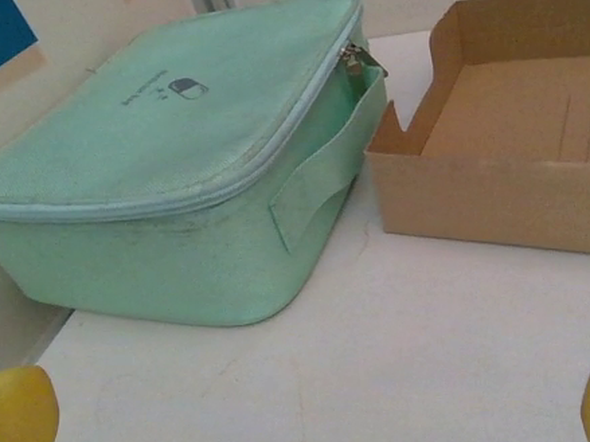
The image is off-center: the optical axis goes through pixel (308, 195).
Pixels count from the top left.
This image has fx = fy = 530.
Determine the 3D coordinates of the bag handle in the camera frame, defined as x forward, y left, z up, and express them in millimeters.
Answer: [300, -14, 17]
